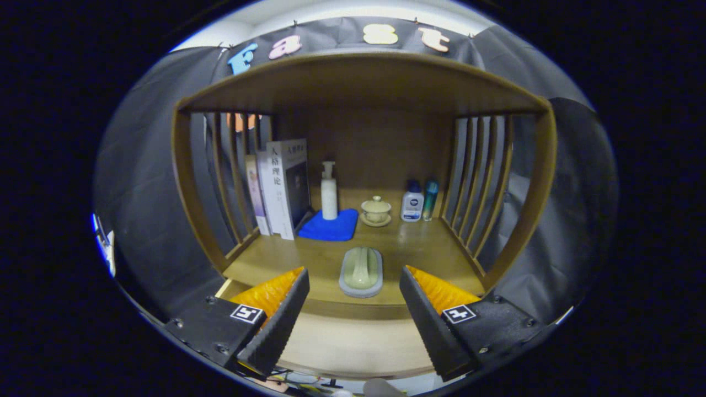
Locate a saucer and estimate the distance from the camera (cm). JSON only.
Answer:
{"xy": [379, 224], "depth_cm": 47.7}

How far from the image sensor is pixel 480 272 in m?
0.260

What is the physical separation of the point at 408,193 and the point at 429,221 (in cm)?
12.8

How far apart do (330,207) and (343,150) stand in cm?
18.5

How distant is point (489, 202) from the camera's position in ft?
2.268

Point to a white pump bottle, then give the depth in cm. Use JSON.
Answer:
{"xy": [329, 190], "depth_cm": 48.1}

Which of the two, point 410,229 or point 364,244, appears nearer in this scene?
point 364,244

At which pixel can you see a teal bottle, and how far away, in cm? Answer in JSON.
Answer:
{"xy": [430, 197], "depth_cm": 48.8}

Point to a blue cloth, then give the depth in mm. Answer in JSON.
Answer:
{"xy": [331, 227], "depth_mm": 454}

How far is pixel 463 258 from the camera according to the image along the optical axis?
33.3 cm

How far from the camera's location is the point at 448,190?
0.467 m

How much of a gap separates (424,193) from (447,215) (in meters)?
0.106

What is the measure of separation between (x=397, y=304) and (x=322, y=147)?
0.468 meters

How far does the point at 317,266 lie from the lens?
329 mm

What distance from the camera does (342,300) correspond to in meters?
0.247

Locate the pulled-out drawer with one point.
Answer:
[353,342]

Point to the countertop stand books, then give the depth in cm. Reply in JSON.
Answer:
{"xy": [284, 187], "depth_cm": 35.7}

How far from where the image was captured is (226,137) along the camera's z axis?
80.1cm

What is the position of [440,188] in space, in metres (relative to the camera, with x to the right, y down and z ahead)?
(0.251, -0.044, 0.495)

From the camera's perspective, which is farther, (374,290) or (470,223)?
(470,223)

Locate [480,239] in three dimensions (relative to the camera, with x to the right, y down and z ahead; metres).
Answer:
(0.243, 0.087, 0.282)

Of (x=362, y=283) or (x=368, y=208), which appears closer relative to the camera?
(x=362, y=283)

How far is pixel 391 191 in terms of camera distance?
1.692ft
